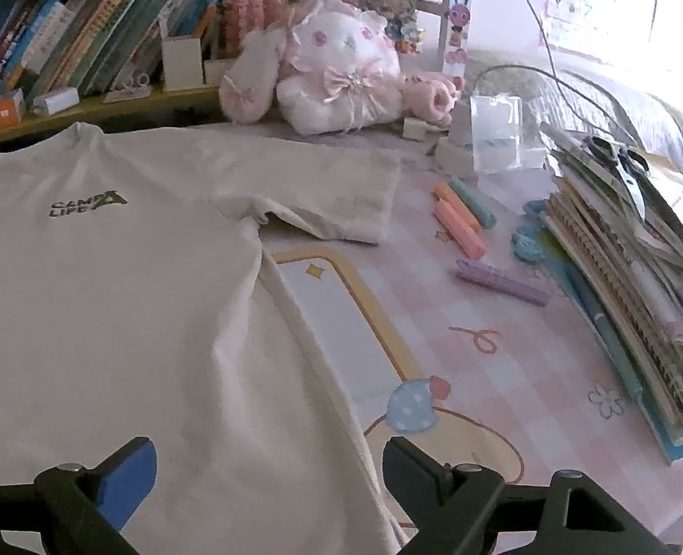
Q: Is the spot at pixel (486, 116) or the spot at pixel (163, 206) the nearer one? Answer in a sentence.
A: The closer one is the spot at pixel (163, 206).
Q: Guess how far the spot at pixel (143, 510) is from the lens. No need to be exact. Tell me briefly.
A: About 18 centimetres.
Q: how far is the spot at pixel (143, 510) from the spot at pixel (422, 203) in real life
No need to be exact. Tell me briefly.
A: About 36 centimetres apart.
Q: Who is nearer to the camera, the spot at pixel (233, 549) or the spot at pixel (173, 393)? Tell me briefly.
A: Going with the spot at pixel (233, 549).
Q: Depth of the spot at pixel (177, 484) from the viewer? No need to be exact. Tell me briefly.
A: Depth: 19 centimetres.
